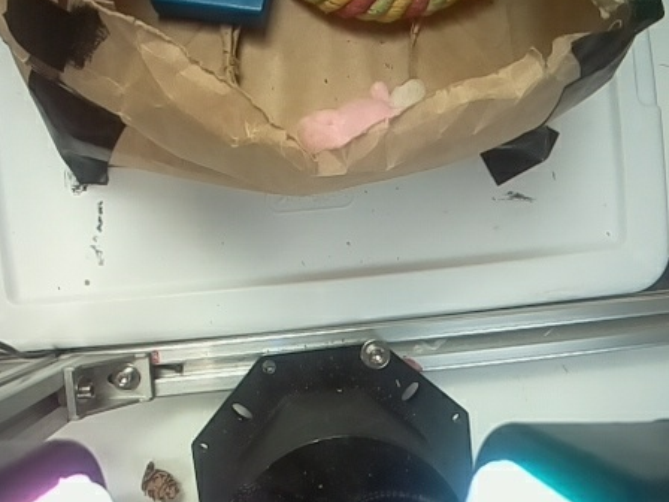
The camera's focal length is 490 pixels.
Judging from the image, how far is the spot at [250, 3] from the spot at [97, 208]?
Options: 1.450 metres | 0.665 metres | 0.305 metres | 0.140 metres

0.140 metres

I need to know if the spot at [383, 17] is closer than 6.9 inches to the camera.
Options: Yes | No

No

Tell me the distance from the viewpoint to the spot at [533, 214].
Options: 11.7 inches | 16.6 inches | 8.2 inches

11.7 inches

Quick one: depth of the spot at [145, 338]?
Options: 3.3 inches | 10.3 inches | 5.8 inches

10.3 inches

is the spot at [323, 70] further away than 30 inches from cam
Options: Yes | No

No

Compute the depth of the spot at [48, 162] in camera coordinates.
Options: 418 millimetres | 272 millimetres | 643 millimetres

272 millimetres

